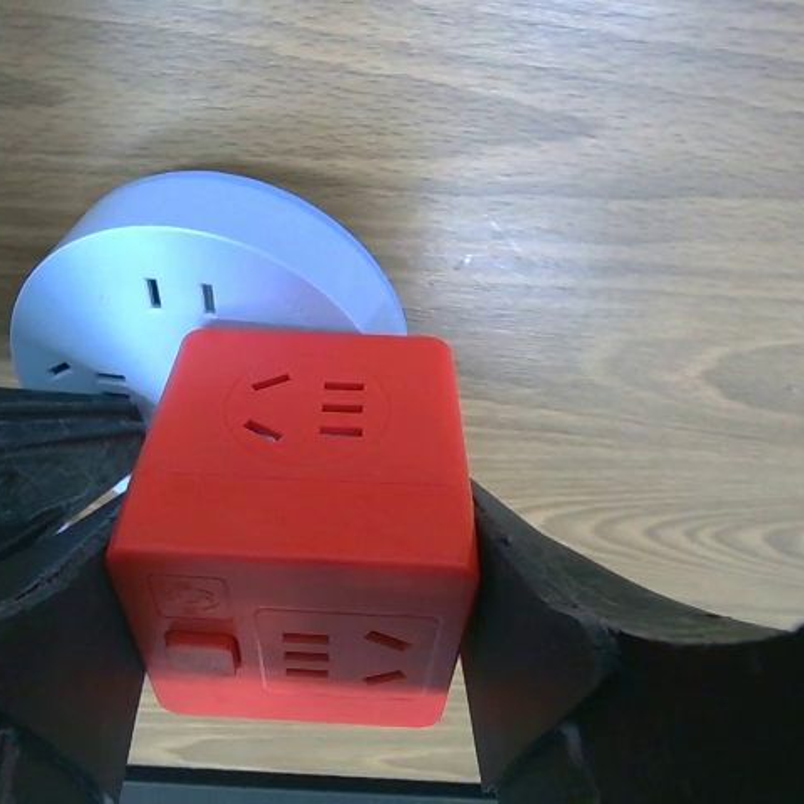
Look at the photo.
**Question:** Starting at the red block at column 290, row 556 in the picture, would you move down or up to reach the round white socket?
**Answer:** Up

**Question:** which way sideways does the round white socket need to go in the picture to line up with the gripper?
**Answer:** Right

